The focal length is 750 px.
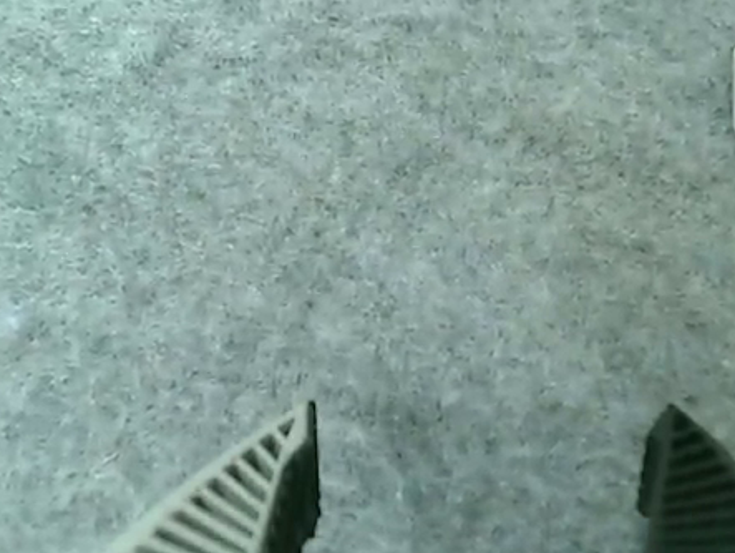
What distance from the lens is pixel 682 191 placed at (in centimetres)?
18.5

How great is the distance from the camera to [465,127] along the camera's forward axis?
0.603 feet

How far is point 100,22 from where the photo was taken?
184 mm

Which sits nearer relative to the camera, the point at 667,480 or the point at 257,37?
the point at 667,480

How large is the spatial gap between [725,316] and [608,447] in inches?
1.71

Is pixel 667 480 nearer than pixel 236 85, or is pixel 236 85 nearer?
pixel 667 480

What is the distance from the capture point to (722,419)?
171mm

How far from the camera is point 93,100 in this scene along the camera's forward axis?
17.9cm

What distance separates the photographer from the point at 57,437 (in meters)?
0.16

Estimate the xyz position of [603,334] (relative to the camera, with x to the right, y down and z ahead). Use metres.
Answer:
(0.054, 0.013, 0.173)

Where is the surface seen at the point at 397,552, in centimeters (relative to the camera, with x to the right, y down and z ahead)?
(0.6, 5.7, 15.7)

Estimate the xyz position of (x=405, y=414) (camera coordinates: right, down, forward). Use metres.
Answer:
(0.008, 0.030, 0.165)

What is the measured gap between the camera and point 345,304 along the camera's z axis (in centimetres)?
17.0

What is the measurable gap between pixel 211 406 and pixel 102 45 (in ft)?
0.30

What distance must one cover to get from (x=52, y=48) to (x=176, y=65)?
2.9 centimetres

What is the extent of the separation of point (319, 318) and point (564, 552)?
0.07 m

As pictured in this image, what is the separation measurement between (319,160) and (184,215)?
0.03 m

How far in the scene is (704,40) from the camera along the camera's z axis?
19.7 cm

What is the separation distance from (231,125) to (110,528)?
0.303 feet

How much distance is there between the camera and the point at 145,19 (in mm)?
185

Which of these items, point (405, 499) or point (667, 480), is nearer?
point (667, 480)
